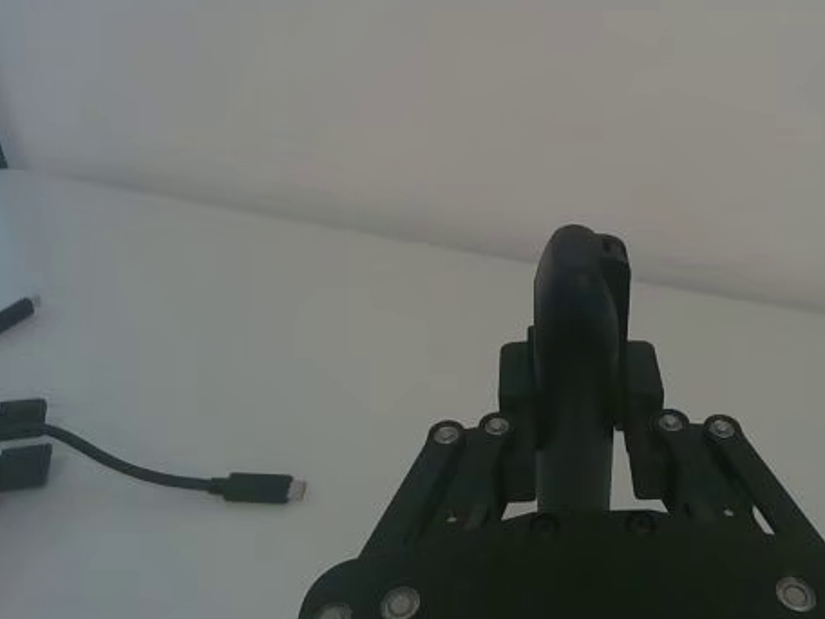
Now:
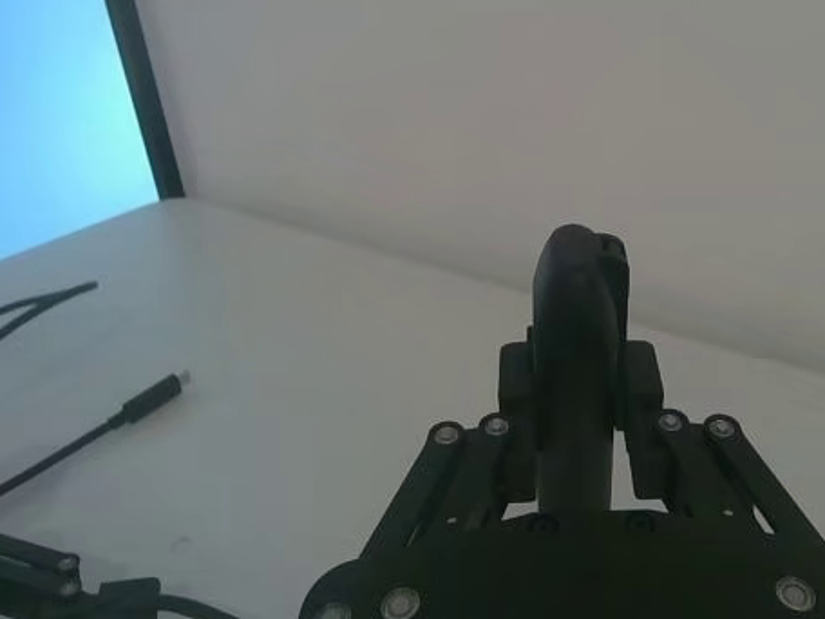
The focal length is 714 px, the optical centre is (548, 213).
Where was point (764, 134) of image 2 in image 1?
[513, 92]
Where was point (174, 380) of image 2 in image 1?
[27, 303]
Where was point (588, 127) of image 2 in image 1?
[383, 90]
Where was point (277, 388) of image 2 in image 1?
[123, 306]
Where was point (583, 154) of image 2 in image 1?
[380, 112]
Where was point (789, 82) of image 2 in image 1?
[527, 52]
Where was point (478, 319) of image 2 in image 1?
[298, 249]
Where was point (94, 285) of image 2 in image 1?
out of view
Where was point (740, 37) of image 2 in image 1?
[490, 18]
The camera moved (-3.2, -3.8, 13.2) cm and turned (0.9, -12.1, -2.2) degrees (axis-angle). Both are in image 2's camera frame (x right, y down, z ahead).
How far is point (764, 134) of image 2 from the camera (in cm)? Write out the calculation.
Same point in image 1: (513, 92)
Lens distortion: small
Without the rotation = (513, 92) rotated by (-0.9, 12.1, 2.2) degrees = (669, 104)
Disparity in x = 669 - 764 = -95 px
Pixels from centre = 669 - 548 = 121 px
Depth = (focal length · move right - pixels from centre · move ahead) / disparity = (714 · (-3.2) - 121 · 13.2) / (-95) = (-2284.8 - 1597.2) / (-95) = -3882 / (-95) = 40.9 cm
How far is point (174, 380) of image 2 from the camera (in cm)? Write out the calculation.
Same point in image 1: (27, 303)
Lens distortion: small
Without the rotation = (27, 303) rotated by (-0.9, 12.1, 2.2) degrees = (226, 288)
Disparity in y = 288 - 380 = -92 px
Pixels from centre = 288 - 213 = 75 px
Depth = (focal length · move down - pixels from centre · move ahead) / disparity = (714 · (-3.8) - 75 · 13.2) / (-92) = (-2713.2 - 990) / (-92) = -3703.2 / (-92) = 40.3 cm
